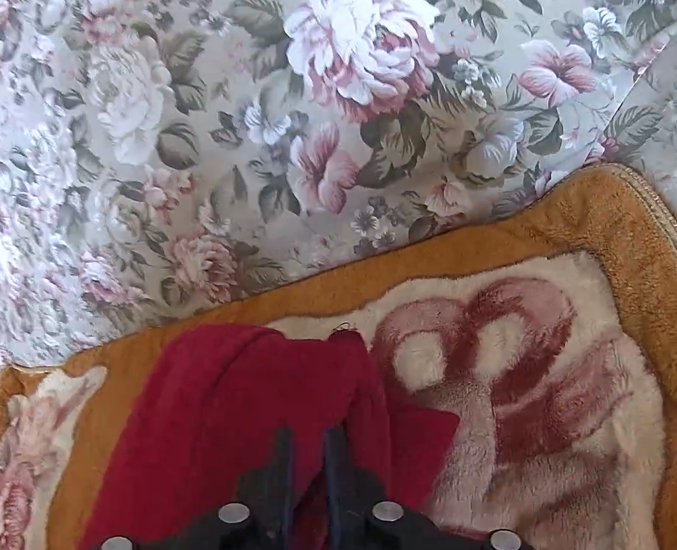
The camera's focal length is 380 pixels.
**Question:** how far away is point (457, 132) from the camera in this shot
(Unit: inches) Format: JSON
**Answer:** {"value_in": 10.0}

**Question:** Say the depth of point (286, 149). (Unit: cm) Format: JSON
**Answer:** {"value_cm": 29.4}

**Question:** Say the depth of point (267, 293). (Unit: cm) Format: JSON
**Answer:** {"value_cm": 36.4}

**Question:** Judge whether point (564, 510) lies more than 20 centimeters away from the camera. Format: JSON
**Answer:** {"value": false}

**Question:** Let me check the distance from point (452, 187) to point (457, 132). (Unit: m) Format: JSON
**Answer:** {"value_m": 0.044}

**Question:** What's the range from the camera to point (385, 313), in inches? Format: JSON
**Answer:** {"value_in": 10.6}

